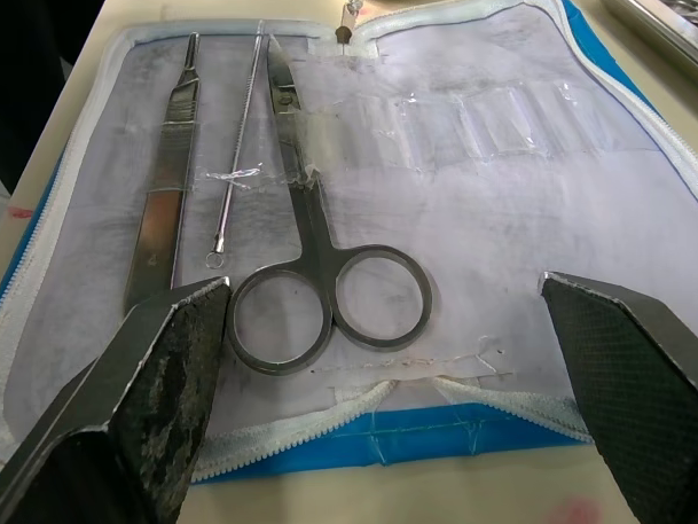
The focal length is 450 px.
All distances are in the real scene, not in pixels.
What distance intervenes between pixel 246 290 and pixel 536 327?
64 mm

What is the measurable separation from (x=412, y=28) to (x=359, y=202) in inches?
3.40

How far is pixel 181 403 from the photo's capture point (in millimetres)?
72

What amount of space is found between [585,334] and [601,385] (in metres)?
0.010

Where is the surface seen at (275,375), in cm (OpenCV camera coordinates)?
(-1.5, 2.3, 9.0)

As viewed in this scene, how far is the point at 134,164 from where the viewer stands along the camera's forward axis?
0.124 meters

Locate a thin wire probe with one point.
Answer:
(236, 153)

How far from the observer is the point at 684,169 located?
0.120m

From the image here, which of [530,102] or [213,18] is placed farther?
[213,18]

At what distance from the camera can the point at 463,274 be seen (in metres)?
0.105

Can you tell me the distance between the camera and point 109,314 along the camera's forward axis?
0.313ft

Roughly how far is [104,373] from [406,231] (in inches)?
2.92

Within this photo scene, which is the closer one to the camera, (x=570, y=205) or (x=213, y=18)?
(x=570, y=205)

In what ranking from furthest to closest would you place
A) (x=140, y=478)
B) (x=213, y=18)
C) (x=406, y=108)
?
(x=213, y=18) > (x=406, y=108) > (x=140, y=478)

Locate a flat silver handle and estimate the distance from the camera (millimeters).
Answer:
(165,209), 114 millimeters

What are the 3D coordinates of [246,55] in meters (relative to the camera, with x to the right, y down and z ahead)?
(-0.036, -0.073, 0.158)

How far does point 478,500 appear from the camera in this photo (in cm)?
7.8

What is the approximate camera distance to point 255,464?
0.266 ft

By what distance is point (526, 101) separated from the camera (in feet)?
0.463
